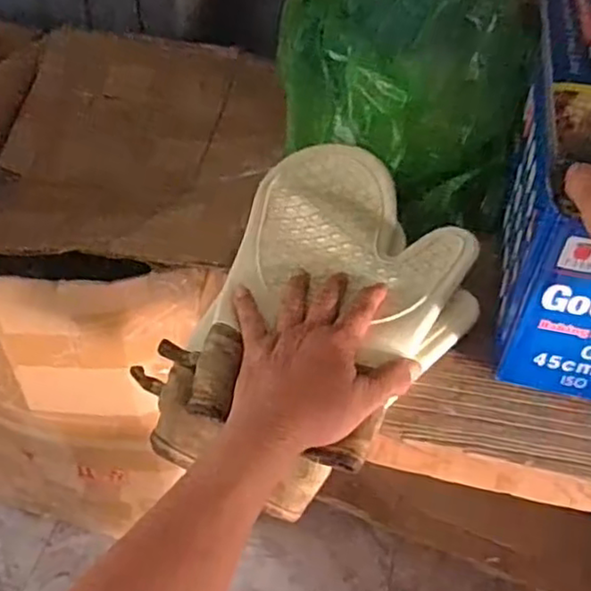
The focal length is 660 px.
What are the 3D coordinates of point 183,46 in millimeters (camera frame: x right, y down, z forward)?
(-171, -378, 1057)

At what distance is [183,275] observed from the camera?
62.9cm

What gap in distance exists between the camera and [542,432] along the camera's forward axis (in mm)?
451

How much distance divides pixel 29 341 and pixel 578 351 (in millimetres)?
503

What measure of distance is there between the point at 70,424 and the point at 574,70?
625mm

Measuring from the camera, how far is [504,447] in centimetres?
44.0

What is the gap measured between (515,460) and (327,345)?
0.15 m

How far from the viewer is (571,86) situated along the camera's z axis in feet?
1.75

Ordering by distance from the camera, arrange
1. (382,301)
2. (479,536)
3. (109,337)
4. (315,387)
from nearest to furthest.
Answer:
(315,387) → (382,301) → (109,337) → (479,536)

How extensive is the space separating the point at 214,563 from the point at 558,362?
0.879 feet

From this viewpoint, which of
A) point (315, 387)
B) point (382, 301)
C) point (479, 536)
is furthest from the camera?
point (479, 536)

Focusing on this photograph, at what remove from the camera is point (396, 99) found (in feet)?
1.84

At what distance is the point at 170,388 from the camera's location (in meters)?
0.47

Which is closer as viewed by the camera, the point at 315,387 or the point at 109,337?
the point at 315,387

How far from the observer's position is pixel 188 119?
3.134 feet

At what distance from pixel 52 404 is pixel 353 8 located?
1.708 ft

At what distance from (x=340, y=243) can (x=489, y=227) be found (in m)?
0.15

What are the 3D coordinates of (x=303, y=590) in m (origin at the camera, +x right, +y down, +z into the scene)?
(0.014, 0.438, 0.946)

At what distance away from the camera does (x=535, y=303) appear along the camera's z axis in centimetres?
42.4

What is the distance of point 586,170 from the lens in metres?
0.38

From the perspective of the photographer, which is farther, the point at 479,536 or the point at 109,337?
the point at 479,536

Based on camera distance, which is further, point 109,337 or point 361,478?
point 361,478

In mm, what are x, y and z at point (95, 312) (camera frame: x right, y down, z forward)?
(-186, 18, 624)
